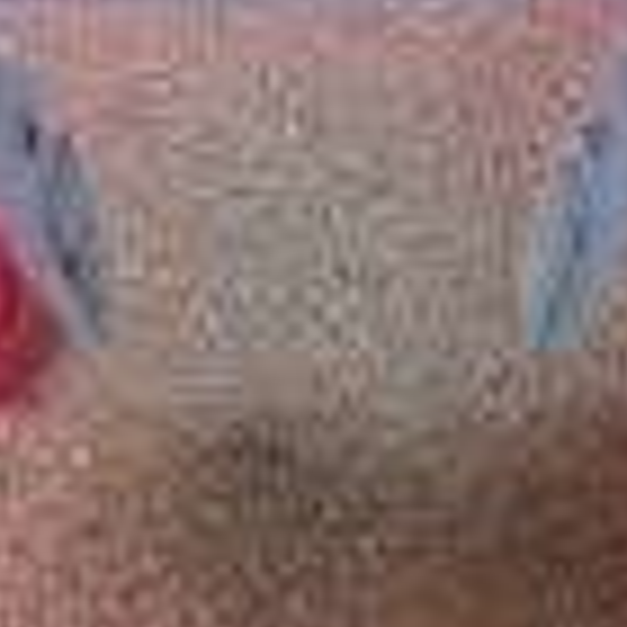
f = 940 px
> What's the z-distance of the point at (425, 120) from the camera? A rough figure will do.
0.30 metres
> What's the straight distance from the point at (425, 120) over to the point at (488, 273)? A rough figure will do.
0.07 metres
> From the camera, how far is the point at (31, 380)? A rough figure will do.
0.24 metres
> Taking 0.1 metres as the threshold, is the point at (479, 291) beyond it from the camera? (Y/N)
Y
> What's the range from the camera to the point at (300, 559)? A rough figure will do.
0.20 metres
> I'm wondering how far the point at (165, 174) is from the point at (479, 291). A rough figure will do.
0.11 metres
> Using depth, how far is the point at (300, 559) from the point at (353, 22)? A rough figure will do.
0.22 metres
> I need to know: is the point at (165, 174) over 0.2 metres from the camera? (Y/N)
Y
